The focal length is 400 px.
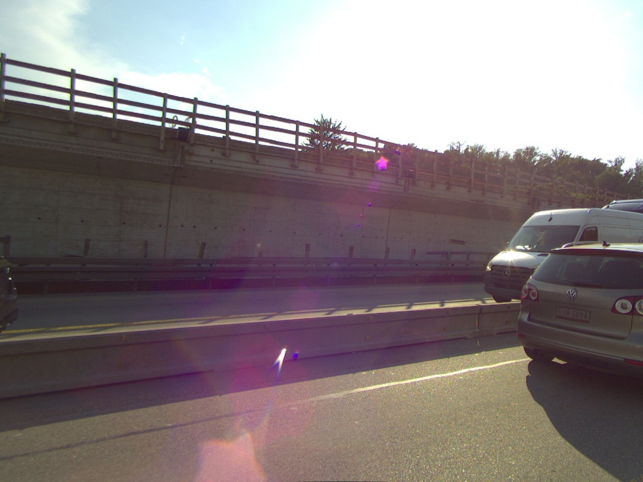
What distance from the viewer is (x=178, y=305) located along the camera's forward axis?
8.60 m

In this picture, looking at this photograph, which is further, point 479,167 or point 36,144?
point 479,167

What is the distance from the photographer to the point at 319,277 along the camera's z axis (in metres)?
14.6

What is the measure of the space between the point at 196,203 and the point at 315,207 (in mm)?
5041

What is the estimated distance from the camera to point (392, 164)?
1814cm

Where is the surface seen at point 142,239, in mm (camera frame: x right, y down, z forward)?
(-5721, -53, 13091)

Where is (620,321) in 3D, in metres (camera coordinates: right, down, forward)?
(2.63, 0.68, 3.32)

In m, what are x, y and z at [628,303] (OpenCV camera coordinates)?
(2.74, 0.54, 3.37)

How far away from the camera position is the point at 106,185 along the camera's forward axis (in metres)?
13.8

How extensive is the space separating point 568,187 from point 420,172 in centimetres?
1289

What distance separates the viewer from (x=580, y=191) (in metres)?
25.8

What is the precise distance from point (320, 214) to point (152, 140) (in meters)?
7.29

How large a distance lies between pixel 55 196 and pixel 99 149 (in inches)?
83.4

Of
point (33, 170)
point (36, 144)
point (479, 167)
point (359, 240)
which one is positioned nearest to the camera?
point (36, 144)

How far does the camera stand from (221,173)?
14.8 m

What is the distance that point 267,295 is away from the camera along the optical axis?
10.4 metres

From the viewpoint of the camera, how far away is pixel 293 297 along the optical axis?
10144mm

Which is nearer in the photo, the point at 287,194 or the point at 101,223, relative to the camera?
the point at 101,223

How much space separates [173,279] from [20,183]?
5535 mm

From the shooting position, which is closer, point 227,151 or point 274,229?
point 227,151

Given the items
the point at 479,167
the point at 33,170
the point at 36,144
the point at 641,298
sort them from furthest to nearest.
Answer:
1. the point at 479,167
2. the point at 33,170
3. the point at 36,144
4. the point at 641,298

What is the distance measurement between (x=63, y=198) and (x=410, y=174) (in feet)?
45.0

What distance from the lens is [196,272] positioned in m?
11.7
